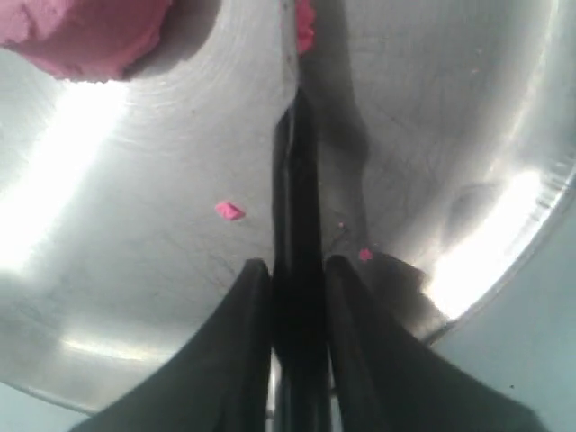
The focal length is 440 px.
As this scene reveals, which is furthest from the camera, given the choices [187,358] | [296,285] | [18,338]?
[18,338]

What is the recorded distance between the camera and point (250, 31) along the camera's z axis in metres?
0.126

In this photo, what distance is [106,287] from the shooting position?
0.143 metres

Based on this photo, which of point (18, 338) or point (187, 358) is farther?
point (18, 338)

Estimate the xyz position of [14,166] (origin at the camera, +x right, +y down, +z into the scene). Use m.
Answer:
(-0.087, -0.009, 0.143)

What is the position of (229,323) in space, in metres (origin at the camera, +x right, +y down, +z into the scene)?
(-0.012, 0.026, 0.090)

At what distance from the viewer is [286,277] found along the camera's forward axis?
0.111m

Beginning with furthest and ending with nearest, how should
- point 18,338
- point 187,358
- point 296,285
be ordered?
point 18,338, point 296,285, point 187,358

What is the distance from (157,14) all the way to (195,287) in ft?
0.264

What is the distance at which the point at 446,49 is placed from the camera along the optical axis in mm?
120

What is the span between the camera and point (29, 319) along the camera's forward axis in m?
0.148

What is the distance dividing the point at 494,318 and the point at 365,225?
45 mm

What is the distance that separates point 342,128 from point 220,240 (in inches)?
1.96

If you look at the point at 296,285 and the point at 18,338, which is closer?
the point at 296,285

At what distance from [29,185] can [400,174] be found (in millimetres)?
116

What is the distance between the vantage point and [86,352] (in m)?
0.146

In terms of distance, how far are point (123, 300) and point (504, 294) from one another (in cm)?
11.5

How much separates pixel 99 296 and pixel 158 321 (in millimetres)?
21

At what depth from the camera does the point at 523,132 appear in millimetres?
119

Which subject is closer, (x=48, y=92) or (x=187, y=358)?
(x=187, y=358)

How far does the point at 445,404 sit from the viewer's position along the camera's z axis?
6.0 cm

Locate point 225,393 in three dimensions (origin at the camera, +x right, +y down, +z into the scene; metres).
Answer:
(-0.009, 0.030, 0.068)

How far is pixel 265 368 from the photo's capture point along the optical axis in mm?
92
